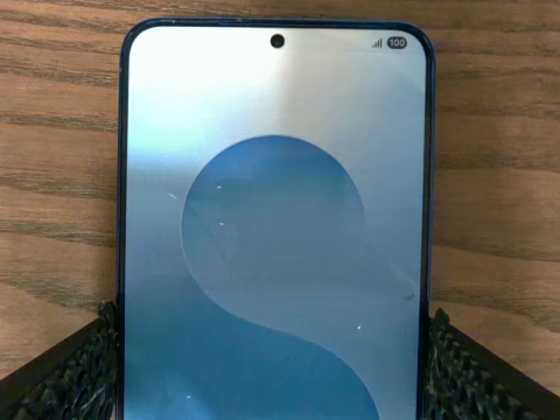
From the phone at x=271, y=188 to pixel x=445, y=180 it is 4.9 cm.
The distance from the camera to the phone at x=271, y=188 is 8.9 cm.
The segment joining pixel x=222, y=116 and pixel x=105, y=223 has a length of 4.0 cm.
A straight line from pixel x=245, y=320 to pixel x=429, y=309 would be 5.1 cm long.
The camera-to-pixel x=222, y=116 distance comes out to 8.8 cm.
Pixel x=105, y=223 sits 9.5 cm from the camera.
